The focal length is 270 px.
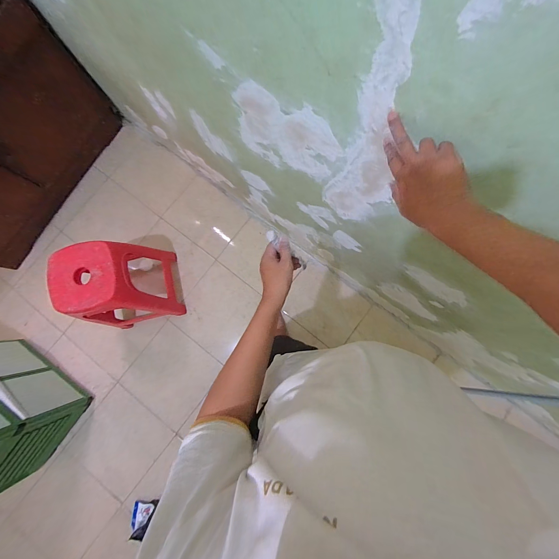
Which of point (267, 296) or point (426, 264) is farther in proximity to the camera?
point (426, 264)

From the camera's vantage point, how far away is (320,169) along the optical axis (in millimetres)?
676

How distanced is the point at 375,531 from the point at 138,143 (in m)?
1.886

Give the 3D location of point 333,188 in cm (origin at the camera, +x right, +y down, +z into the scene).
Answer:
(14.2, -23.7, 70.9)

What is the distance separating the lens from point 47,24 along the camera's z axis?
3.693 feet

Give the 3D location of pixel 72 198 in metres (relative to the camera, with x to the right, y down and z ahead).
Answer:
(-1.304, -0.509, 1.705)

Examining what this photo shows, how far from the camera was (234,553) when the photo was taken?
18.2cm

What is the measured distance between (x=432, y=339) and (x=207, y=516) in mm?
1404

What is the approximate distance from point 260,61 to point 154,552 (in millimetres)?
691

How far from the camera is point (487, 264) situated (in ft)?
1.050

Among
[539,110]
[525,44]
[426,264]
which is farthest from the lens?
[426,264]

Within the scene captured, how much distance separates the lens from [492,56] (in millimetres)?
280

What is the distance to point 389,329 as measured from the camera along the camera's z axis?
1.417 meters

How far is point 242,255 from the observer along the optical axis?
1.458m

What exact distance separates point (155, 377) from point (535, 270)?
1671mm

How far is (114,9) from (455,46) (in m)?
0.899

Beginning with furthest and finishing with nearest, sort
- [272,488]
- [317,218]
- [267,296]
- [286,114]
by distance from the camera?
[317,218]
[286,114]
[267,296]
[272,488]

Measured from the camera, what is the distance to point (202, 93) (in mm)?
769

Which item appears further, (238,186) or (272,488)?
(238,186)

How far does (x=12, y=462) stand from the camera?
4.195 feet

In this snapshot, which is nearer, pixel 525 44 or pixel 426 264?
pixel 525 44

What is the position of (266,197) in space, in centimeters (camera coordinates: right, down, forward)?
(-5.8, -35.6, 118.3)

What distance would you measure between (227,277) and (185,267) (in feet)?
0.734
